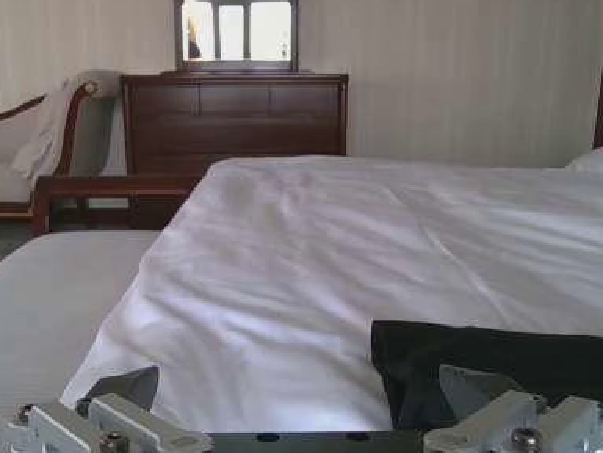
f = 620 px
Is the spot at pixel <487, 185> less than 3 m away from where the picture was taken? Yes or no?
Yes.
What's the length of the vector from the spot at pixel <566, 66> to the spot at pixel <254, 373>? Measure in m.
About 3.74 m.
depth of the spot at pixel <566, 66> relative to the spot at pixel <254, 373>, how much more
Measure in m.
About 3.22 m.
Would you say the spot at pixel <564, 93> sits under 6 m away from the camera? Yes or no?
Yes.
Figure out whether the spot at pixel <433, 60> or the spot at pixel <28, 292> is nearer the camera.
The spot at pixel <28, 292>.
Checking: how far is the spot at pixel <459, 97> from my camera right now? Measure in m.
About 3.71 m.
